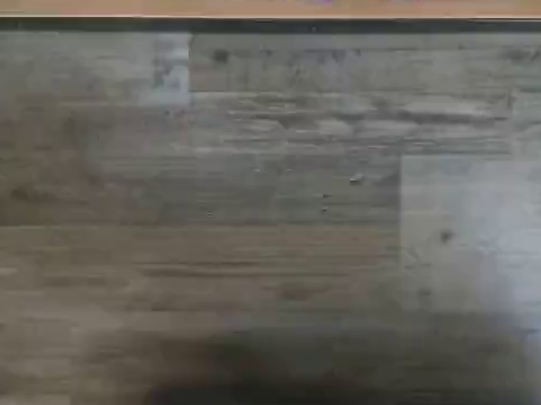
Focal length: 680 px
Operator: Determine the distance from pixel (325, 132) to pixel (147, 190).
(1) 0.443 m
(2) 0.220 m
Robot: 2
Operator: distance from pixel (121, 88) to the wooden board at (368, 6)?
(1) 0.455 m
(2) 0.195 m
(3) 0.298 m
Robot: 3
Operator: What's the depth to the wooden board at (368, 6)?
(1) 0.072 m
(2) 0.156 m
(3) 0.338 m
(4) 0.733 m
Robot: 4
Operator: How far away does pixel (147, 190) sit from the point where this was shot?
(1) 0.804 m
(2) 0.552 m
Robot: 1
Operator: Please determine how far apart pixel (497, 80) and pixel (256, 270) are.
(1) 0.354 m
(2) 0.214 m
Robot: 1
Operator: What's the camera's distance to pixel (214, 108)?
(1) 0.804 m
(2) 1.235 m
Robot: 1
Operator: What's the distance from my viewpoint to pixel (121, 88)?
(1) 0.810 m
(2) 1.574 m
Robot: 1
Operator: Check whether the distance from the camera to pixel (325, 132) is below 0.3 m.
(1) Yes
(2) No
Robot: 2
